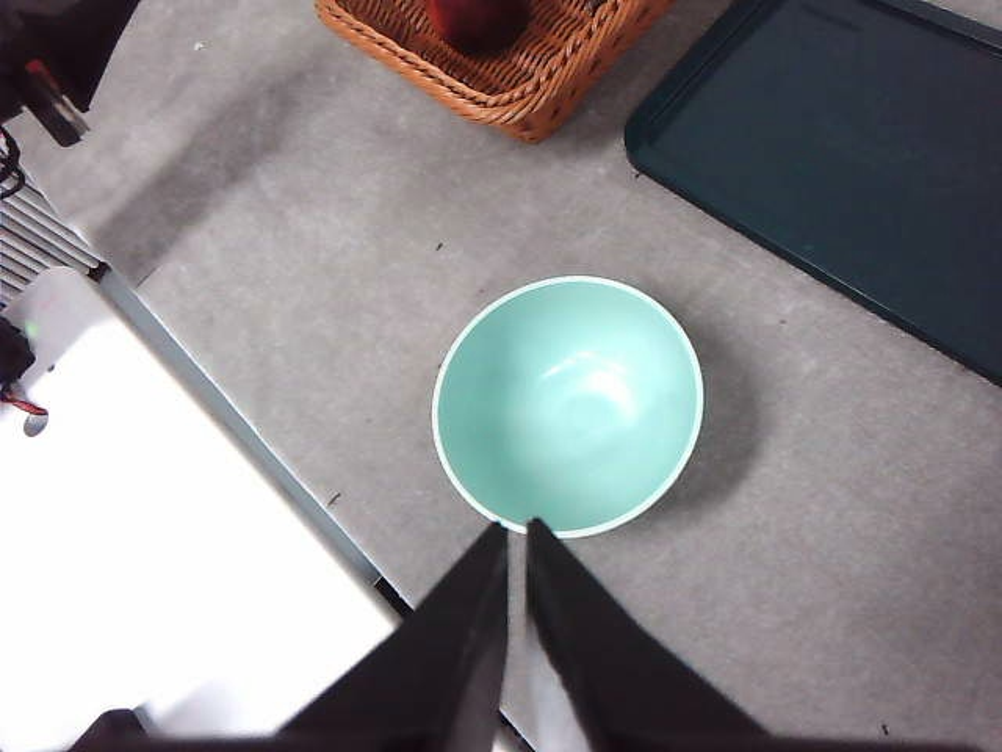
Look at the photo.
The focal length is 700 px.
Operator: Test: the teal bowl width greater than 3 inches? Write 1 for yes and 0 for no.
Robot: 1
